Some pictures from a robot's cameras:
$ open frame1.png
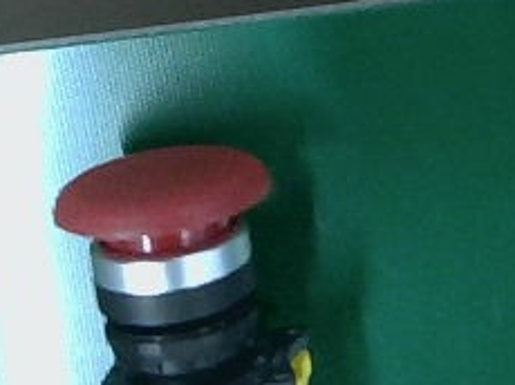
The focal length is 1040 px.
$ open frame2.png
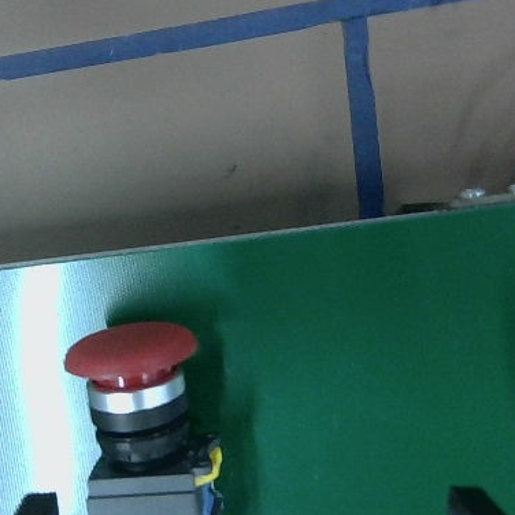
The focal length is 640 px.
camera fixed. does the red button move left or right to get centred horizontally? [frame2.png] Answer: Right.
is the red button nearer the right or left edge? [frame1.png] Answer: Left.
